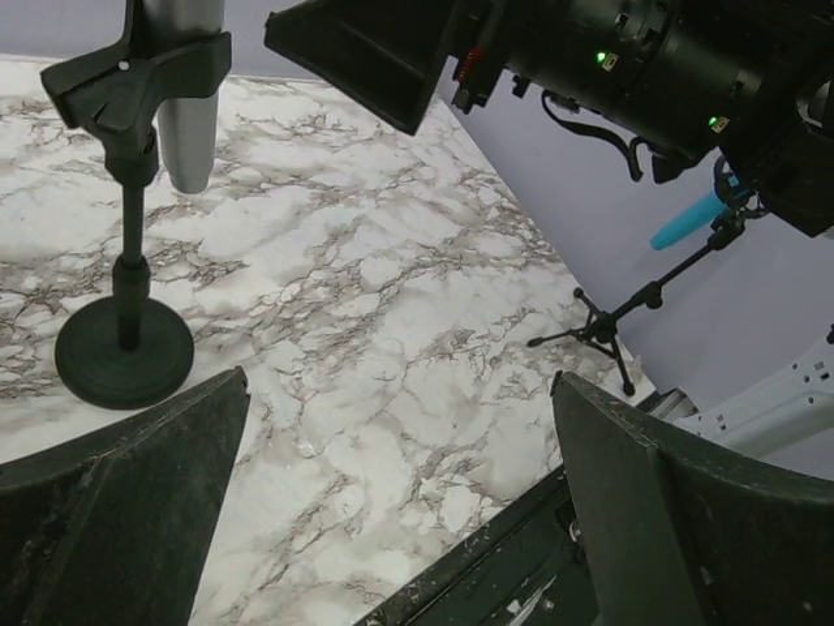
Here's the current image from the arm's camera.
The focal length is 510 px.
<question>Along the approach direction, how far must the gripper still advance to reach the stand at pixel column 125, row 348?</question>
<answer>18.8 cm.</answer>
<question>Hey, is the mic at pixel column 177, row 22 within 40 cm of your fingertips right now?</question>
<answer>Yes.</answer>
<question>Does the end effector need a leftward or rightward shift to align with the stand at pixel column 125, row 348?</question>
<answer>Left.</answer>
